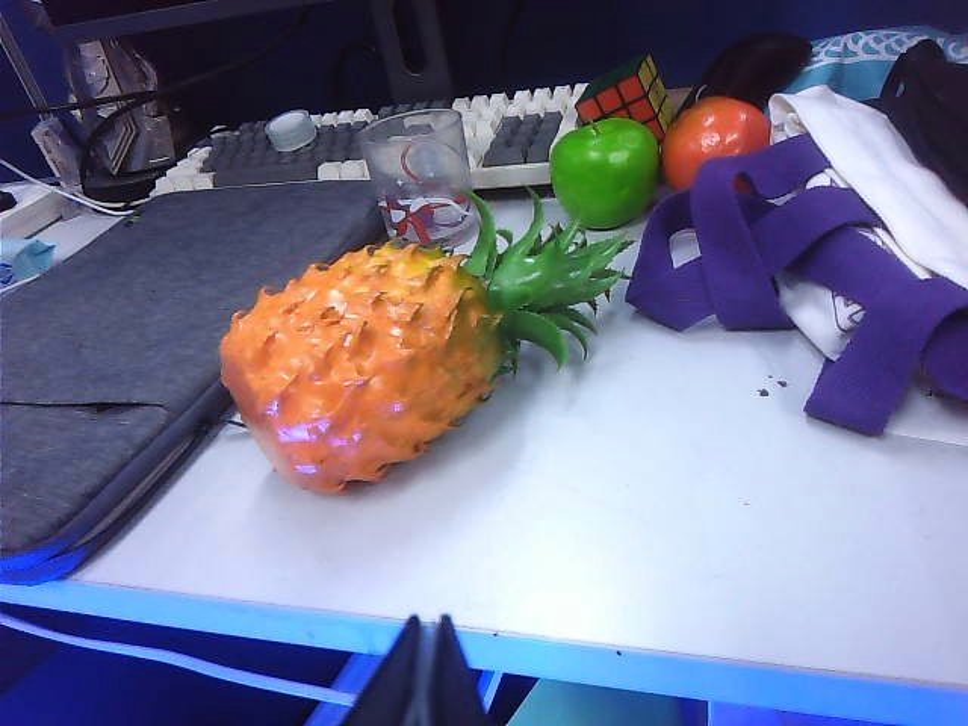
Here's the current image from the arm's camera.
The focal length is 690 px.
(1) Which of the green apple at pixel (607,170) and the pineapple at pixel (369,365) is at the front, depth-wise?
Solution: The pineapple.
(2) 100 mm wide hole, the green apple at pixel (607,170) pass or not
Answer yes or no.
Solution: Yes.
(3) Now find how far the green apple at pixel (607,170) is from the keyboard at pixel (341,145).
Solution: 299 mm.
